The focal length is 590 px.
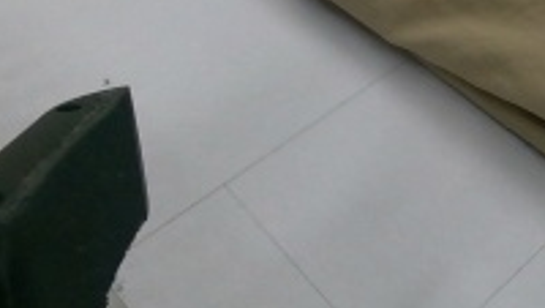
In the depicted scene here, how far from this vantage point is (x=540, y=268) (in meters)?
0.19

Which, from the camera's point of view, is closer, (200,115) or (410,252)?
(410,252)

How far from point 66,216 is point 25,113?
175mm

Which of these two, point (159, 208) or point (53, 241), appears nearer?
point (53, 241)

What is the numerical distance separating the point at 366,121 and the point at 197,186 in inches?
2.73

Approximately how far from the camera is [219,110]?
237mm

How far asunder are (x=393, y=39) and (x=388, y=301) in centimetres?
10.5

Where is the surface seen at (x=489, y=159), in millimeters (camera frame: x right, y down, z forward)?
(82, 2, 217)

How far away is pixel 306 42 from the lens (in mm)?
255

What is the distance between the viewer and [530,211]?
8.02 inches

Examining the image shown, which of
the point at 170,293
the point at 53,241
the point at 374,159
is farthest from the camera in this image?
the point at 374,159

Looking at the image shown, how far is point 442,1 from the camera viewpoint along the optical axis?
0.729 ft

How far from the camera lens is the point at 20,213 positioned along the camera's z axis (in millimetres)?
71

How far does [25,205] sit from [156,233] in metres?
0.14

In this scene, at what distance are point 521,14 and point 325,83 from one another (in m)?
0.08

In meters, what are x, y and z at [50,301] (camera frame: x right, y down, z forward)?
(-0.027, 0.018, 0.077)

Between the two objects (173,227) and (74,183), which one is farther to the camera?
(173,227)

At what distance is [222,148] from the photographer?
227 mm

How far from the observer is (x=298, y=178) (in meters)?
0.22

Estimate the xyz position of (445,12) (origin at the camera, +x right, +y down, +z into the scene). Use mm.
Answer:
(66, -54, 222)

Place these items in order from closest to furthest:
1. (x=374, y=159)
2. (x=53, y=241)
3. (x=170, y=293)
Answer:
(x=53, y=241) → (x=170, y=293) → (x=374, y=159)

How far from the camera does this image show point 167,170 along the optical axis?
0.730 ft

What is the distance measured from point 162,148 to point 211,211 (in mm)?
34
